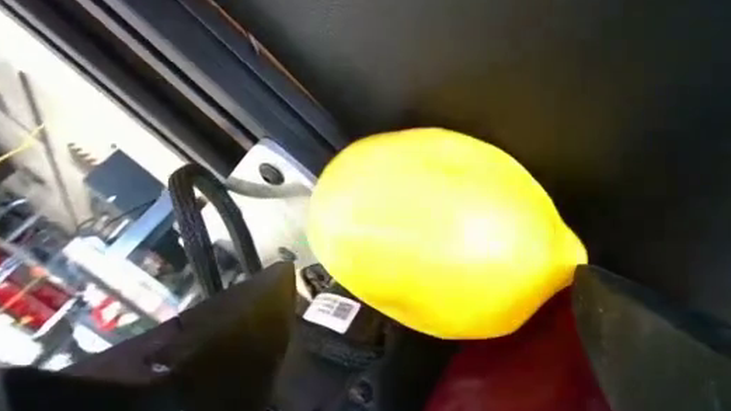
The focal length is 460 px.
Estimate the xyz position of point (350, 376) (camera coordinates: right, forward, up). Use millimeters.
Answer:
(-5, 145, -55)

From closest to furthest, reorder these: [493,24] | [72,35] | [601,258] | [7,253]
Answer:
[493,24] < [601,258] < [72,35] < [7,253]

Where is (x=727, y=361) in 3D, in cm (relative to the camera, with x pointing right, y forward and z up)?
(4.9, 5.9, -2.1)

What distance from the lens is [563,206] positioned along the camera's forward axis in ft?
0.391

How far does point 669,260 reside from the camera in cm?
11.3

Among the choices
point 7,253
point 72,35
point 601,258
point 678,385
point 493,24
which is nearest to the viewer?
point 678,385

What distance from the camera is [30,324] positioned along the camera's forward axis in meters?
3.605

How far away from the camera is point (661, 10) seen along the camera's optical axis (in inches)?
2.81

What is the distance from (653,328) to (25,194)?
15.151ft

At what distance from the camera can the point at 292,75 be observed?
13.6cm

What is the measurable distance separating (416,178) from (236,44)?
0.071 m

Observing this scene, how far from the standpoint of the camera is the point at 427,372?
0.485 feet

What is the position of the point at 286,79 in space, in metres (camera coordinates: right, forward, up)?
(-0.023, 0.137, 0.038)

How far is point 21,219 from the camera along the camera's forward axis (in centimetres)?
370.8

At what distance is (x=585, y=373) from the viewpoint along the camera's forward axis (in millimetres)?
103

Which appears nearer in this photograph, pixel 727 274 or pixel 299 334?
pixel 727 274

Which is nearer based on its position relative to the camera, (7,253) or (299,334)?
(299,334)

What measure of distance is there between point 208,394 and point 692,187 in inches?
4.03

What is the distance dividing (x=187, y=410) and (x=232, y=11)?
10.6 cm

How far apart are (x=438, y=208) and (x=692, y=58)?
0.174 ft

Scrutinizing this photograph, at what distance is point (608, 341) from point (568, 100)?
4.9cm

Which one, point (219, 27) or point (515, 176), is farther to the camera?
point (219, 27)

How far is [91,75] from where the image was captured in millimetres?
173
